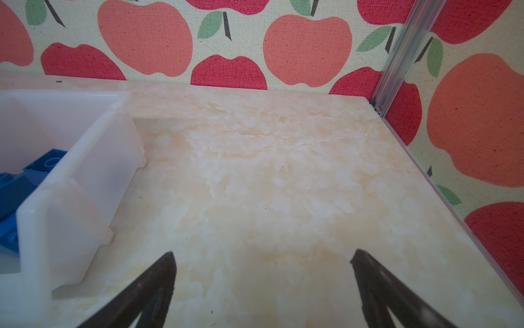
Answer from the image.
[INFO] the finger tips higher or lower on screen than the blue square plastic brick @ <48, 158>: lower
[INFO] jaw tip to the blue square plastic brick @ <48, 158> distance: 26.3 cm
